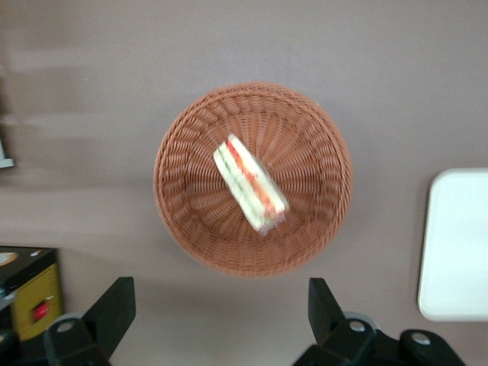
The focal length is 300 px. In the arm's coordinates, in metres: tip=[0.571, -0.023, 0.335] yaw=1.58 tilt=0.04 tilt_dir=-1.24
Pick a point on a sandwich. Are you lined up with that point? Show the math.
Sandwich: pixel (251, 184)
Going straight down, the gripper lands at: (242, 195)
Gap right in the picture ≈ 0.011 m
Gap up in the picture ≈ 0.014 m
Picture right, in the arm's axes = (cos(yaw), sin(yaw)) = (cos(1.58), sin(1.58)) = (-0.009, 1.000)
Picture up, in the arm's axes = (-sin(yaw), cos(yaw)) = (-1.000, -0.009)
Move = gap right * picture right + gap up * picture up = 0.011 * (-0.009, 1.000) + 0.014 * (-1.000, -0.009) = (-0.014, 0.011) m
New position = tip + move = (0.571, -0.023) + (-0.014, 0.011) = (0.557, -0.012) m
Length of the move = sqrt((-0.014)^2 + 0.011^2) = 0.018 m
Lined up (within 0.02 m)? 0.018 < 0.02, so yes
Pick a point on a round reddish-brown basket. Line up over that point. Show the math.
Round reddish-brown basket: pixel (320, 152)
Going straight down, the gripper lands at: (242, 195)
Gap right in the picture ≈ 0.118 m
Gap up in the picture ≈ 0.049 m
Picture right, in the arm's axes = (cos(yaw), sin(yaw)) = (cos(1.58), sin(1.58)) = (-0.009, 1.000)
Picture up, in the arm's axes = (-sin(yaw), cos(yaw)) = (-1.000, -0.009)
Move = gap right * picture right + gap up * picture up = 0.118 * (-0.009, 1.000) + 0.049 * (-1.000, -0.009) = (-0.050, 0.118) m
New position = tip + move = (0.571, -0.023) + (-0.050, 0.118) = (0.521, 0.095) m
Length of the move = sqrt((-0.050)^2 + 0.118^2) = 0.128 m
Lined up already (within 0.02 m)? 0.128 >= 0.02, so no
